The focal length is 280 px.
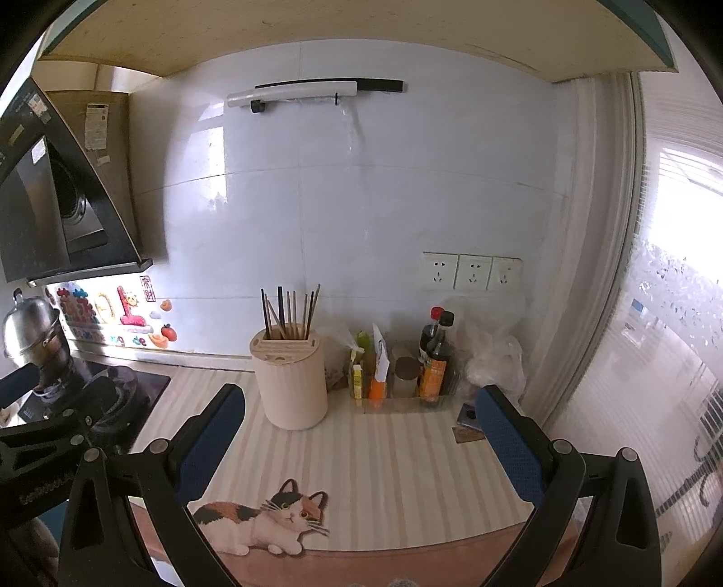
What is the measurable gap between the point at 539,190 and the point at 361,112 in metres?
0.458

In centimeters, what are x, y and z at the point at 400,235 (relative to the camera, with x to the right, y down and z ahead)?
(8.8, -15.7, 60.8)

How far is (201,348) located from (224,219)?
415mm

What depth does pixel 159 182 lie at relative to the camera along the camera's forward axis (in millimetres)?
504

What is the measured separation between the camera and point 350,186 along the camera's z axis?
55.1cm

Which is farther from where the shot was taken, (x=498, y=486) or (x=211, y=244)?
(x=211, y=244)

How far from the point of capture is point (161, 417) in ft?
1.784

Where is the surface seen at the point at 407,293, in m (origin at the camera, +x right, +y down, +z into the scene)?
(0.114, -0.031, 0.681)

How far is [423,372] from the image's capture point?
0.644 metres

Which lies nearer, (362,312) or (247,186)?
(247,186)

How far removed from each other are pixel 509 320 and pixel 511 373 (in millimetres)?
183

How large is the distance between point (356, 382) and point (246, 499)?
1.216 feet

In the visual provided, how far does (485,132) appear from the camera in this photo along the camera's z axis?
0.482 metres

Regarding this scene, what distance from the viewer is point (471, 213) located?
581 millimetres

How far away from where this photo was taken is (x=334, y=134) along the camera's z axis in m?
0.493

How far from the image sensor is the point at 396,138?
0.500 metres

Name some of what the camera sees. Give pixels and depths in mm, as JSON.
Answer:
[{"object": "striped counter mat", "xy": [398, 456], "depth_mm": 544}, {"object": "cream cylindrical utensil holder", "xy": [291, 384], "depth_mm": 525}]
